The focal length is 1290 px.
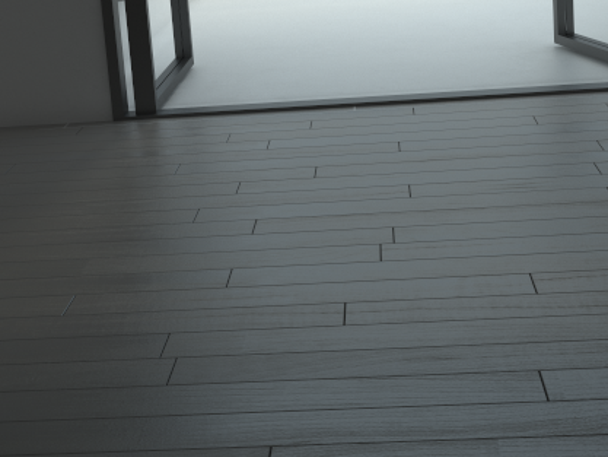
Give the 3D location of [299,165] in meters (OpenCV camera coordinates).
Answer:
(-0.01, -0.19, 3.96)

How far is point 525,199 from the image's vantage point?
3.45m

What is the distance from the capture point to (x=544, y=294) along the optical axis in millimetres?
2767

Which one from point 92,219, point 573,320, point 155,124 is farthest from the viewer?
point 155,124

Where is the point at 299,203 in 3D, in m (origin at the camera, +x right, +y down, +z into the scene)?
(-0.01, -0.07, 3.56)

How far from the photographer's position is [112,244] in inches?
131

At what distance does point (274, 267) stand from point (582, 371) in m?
0.90

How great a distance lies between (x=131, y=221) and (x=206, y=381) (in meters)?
1.14

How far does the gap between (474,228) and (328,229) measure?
367 mm

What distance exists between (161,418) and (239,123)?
240 centimetres

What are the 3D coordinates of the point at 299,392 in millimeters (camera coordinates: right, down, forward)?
(-9, 293, 2380)

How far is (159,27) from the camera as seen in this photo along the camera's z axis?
11.9 m

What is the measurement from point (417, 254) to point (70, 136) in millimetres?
1922

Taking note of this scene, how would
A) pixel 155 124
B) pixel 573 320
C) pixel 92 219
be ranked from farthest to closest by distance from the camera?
pixel 155 124 > pixel 92 219 > pixel 573 320

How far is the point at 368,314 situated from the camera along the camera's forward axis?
2723 millimetres

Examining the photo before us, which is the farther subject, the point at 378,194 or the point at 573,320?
the point at 378,194

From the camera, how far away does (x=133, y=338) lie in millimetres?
2689

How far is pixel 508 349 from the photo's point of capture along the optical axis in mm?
2499

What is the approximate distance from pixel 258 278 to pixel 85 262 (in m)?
0.48

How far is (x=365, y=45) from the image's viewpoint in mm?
6050

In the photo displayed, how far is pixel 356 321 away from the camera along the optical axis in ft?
8.82

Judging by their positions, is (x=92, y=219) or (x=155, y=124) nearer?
(x=92, y=219)

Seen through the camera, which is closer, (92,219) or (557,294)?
(557,294)
